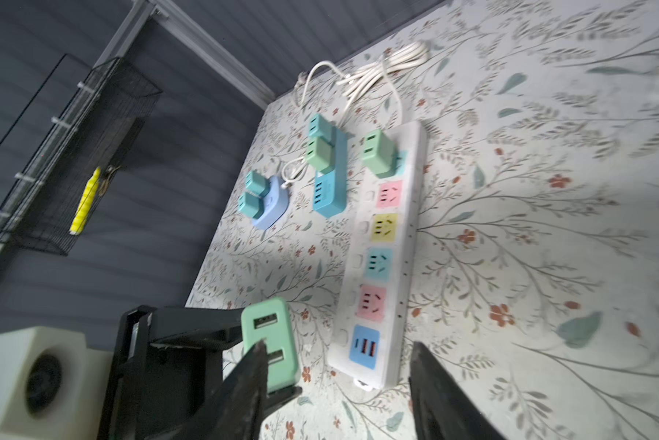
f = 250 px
[request] Measured only along the gripper's pointing direction, how far away from the fingertips is the strip?
[A] 402 mm
[B] 164 mm
[C] 629 mm
[D] 256 mm
[reply] [B] 164 mm
[request] Figure out whether the plug lies left or right of the hand.
[A] right
[B] left
[reply] [B] left
[request] How far must you still advance to be level with the plug?
[A] 8 mm
[B] 29 mm
[C] 15 mm
[D] 55 mm
[reply] [B] 29 mm
[request] How far laterally do the gripper fingers have to travel to be aligned with the strip?
[A] right: 54 mm
[B] left: 54 mm
[reply] [A] right: 54 mm
